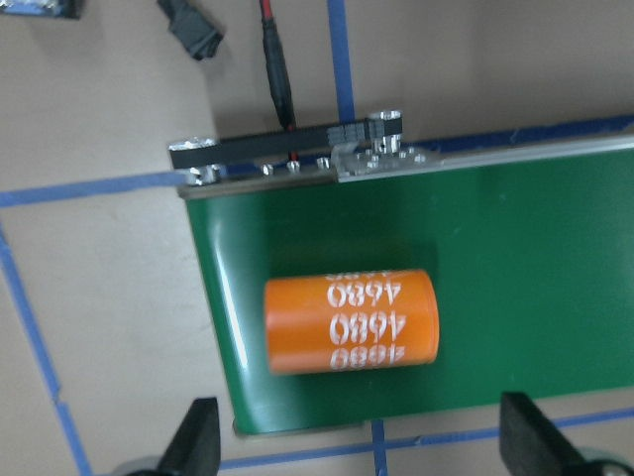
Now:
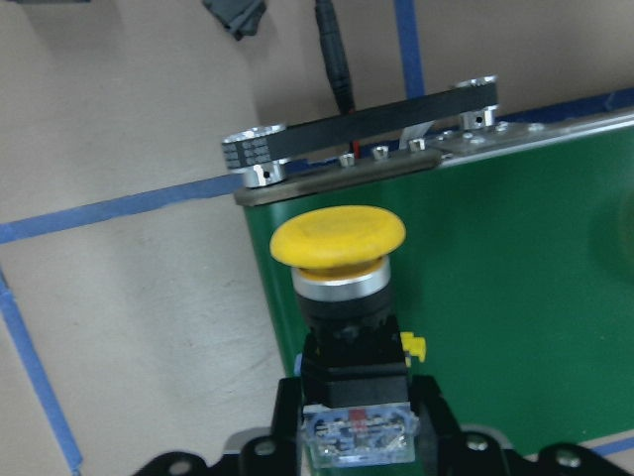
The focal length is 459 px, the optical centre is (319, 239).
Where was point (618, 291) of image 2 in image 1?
[482, 293]
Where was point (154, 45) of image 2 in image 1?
[132, 59]
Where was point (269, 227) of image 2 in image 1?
[204, 218]
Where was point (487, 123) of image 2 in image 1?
[393, 148]
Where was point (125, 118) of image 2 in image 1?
[106, 116]
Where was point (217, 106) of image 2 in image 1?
[181, 112]
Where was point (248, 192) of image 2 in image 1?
[186, 189]
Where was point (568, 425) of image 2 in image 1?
[437, 396]
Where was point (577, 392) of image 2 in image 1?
[446, 370]
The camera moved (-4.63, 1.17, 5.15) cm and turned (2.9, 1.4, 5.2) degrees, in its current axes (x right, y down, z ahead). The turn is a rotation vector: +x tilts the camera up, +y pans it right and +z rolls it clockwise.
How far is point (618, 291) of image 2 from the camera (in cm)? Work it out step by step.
Match in image 1: (482, 293)
Lens distortion: small
With the camera's turn undone = (482, 293) rotated by (-2.9, -1.4, -5.2) degrees = (476, 302)
Parallax in x = 476 − 618 = -142 px
Pixels from centre = 476 − 319 = 157 px
Depth = (focal length × move right − pixels from centre × move ahead) / parallax = (459 × (-4.63) − 157 × 5.15) / (-142) = (-2125.17 − 808.55) / (-142) = -2933.72 / (-142) = 20.7 cm
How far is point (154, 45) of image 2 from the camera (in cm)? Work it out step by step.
Match in image 1: (132, 59)
Lens distortion: small
With the camera's turn undone = (132, 59) rotated by (-2.9, -1.4, -5.2) degrees = (108, 101)
Parallax in y = 101 − 45 = 56 px
Pixels from centre = 101 − 239 = -138 px
Depth = (focal length × move down − pixels from centre × move ahead) / parallax = (459 × 1.17 − (-138) × 5.15) / 56 = (537.03 − (-710.7)) / 56 = 1247.73 / 56 = 22.3 cm
